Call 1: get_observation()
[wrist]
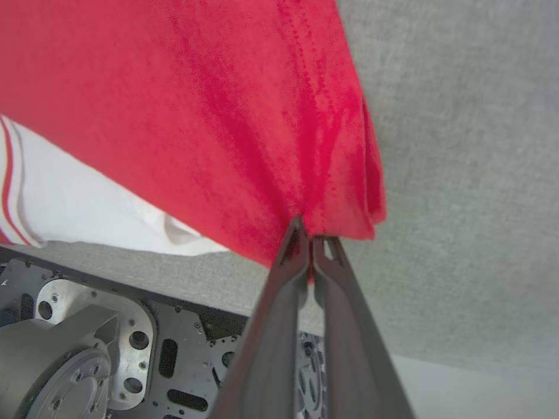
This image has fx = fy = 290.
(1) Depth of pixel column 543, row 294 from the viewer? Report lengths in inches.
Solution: 4.2 inches
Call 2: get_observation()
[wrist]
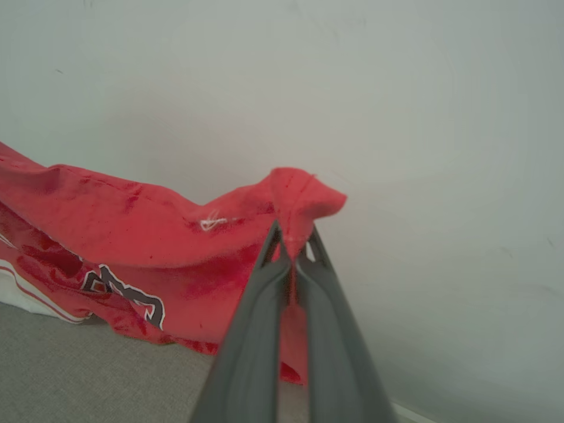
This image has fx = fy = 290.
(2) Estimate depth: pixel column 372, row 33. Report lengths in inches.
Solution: 8.3 inches
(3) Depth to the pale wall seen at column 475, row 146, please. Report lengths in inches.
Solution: 8.6 inches
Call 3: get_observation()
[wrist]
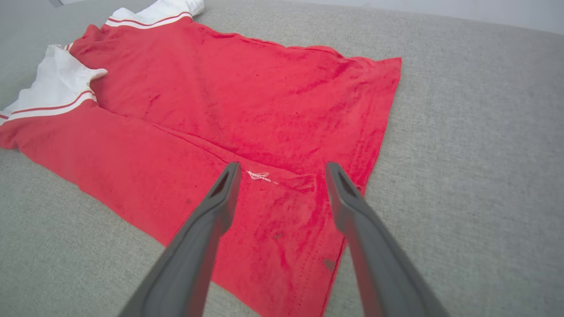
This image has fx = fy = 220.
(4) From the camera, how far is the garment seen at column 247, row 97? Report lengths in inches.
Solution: 8.5 inches
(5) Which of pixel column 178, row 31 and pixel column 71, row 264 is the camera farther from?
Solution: pixel column 178, row 31
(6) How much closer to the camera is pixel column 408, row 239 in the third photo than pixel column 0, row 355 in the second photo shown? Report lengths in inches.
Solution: 3.9 inches
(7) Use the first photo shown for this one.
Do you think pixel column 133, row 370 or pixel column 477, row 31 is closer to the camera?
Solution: pixel column 477, row 31
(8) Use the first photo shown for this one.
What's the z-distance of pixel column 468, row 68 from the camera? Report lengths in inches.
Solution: 3.7 inches
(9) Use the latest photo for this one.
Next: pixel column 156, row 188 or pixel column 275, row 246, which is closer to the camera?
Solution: pixel column 275, row 246
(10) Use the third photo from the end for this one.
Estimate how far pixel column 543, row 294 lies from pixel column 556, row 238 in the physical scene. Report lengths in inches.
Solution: 1.0 inches
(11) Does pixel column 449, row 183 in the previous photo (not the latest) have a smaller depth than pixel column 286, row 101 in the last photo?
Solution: no
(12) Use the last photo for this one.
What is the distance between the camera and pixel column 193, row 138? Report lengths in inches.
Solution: 7.5 inches
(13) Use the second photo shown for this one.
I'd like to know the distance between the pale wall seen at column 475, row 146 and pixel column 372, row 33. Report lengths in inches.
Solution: 4.6 inches
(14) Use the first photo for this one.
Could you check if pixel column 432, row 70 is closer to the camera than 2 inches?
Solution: no
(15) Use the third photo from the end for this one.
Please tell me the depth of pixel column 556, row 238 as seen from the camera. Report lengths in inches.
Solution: 4.0 inches
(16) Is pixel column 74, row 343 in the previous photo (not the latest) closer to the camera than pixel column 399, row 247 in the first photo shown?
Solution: no
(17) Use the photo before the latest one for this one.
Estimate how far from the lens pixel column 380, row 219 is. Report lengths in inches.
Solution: 11.3 inches
